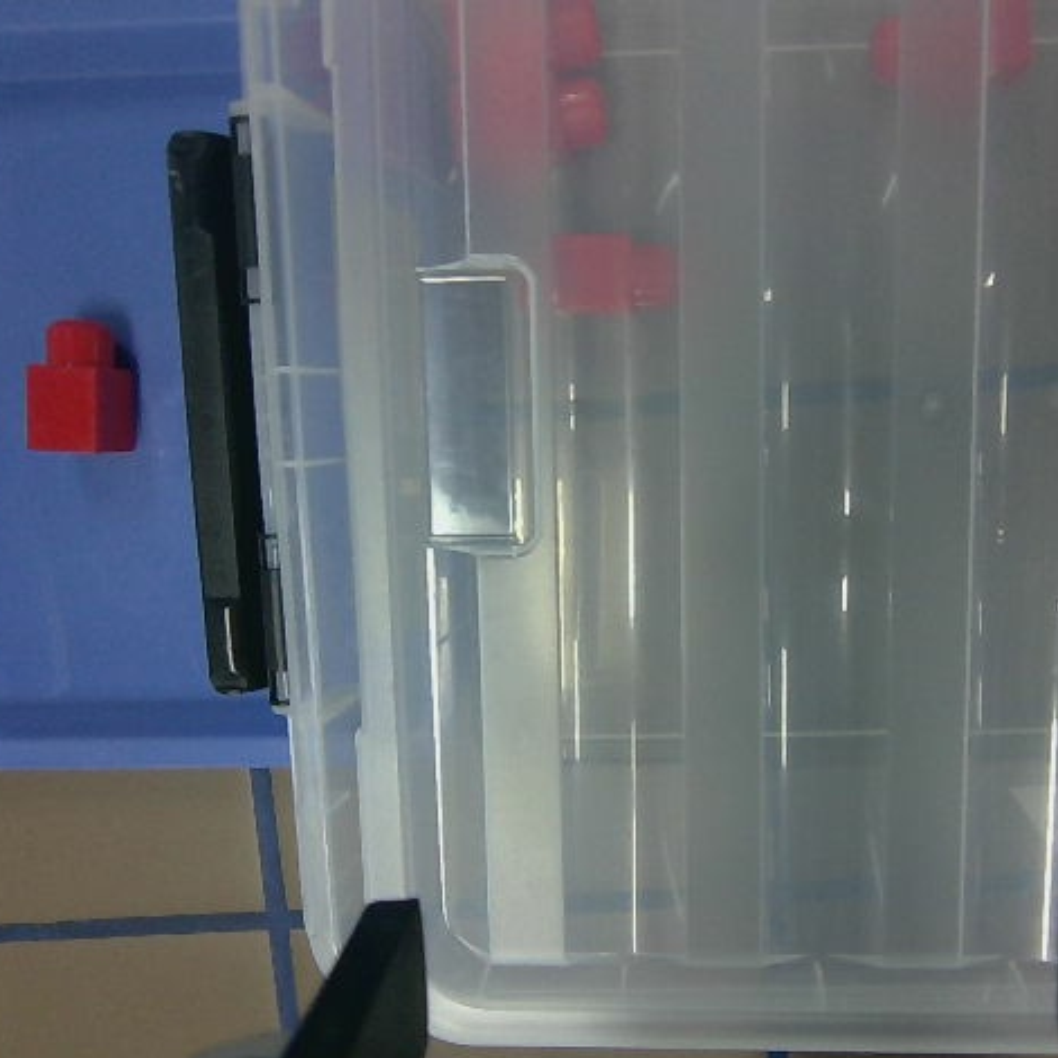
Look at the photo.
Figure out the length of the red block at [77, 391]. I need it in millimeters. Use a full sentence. Lengthwise, the red block at [77, 391] comes in at around 59 mm.
